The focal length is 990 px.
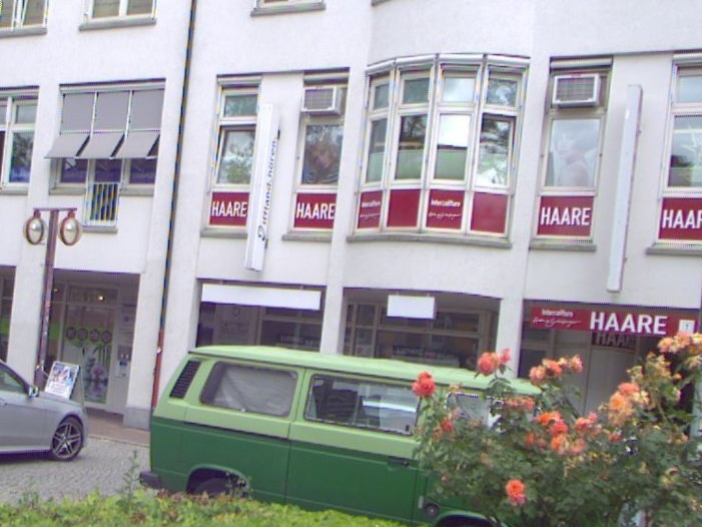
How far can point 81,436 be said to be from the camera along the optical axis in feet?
45.1

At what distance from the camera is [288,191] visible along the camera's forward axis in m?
19.1

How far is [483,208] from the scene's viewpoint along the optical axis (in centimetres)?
1758

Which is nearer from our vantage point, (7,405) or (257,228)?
(7,405)

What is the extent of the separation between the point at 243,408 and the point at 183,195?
35.1 feet

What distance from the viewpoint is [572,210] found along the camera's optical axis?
17448 mm

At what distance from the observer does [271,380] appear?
379 inches

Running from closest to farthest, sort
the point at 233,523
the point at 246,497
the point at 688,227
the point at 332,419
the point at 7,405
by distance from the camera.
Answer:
the point at 233,523 < the point at 246,497 < the point at 332,419 < the point at 7,405 < the point at 688,227

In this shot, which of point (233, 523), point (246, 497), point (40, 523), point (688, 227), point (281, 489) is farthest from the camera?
point (688, 227)

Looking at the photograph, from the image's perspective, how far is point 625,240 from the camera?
53.9 feet

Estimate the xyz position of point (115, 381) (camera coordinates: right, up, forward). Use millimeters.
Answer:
(-5535, -2626, 22730)

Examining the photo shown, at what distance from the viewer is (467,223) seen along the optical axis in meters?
17.5

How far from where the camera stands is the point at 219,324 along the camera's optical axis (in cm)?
2200

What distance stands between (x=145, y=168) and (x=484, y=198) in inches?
281

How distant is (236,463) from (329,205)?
32.8 ft

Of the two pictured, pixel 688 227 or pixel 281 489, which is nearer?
pixel 281 489

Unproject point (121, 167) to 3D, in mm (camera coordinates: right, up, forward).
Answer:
(-4777, 1943, 20453)

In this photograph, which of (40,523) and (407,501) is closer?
(40,523)

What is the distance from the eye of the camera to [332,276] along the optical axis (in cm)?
1845

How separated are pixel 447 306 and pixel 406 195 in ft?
9.91

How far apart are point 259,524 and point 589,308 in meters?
12.4

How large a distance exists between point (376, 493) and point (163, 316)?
11187 millimetres

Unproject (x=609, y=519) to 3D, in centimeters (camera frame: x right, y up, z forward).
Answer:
(160, -156, 650)
